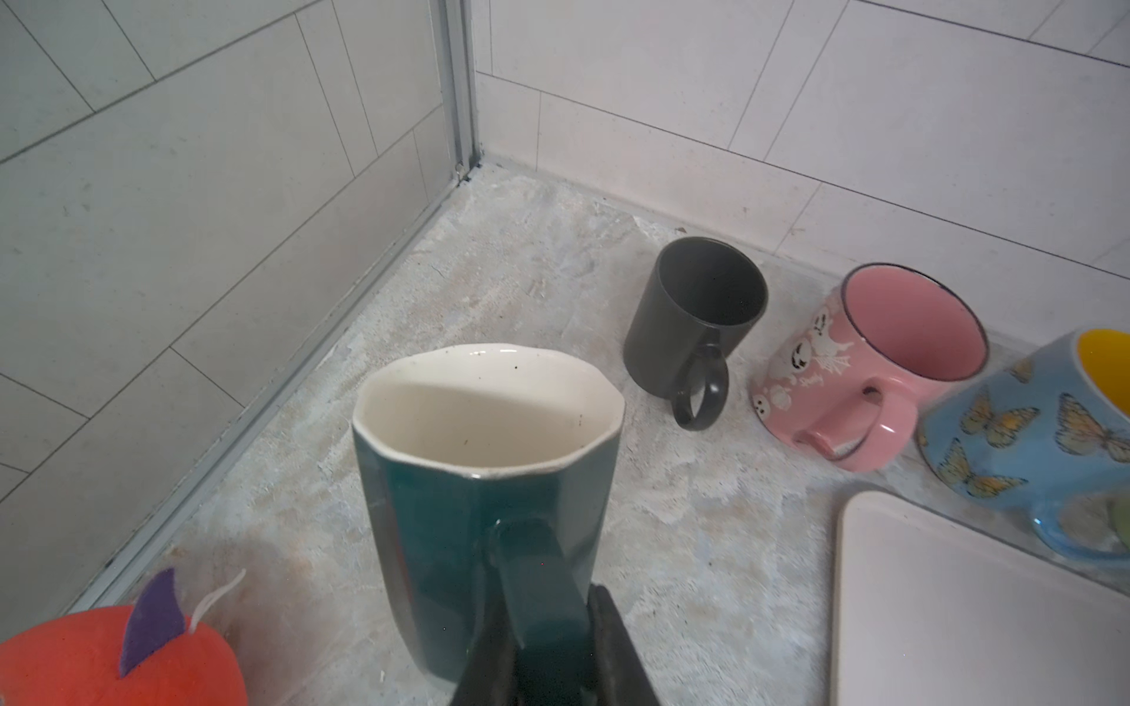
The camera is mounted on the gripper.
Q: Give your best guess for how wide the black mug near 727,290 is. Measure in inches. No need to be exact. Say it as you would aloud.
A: three inches
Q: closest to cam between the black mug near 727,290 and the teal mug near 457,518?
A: the teal mug
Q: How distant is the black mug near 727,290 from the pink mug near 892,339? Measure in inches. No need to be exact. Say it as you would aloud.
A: five inches
